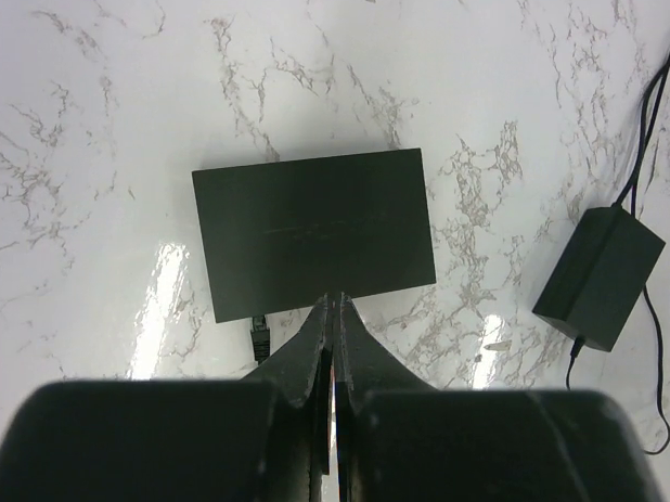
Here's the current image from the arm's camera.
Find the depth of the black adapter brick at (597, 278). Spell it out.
Thirty-three centimetres.
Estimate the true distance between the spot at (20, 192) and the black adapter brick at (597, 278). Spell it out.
Forty-two centimetres.
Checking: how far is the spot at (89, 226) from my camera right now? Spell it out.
Twenty-eight centimetres.
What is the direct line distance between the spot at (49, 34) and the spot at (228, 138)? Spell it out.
Thirteen centimetres.
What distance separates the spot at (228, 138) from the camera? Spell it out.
Thirty centimetres.
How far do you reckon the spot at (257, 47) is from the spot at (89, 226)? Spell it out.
Seventeen centimetres.
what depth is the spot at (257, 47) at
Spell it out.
Thirty centimetres.
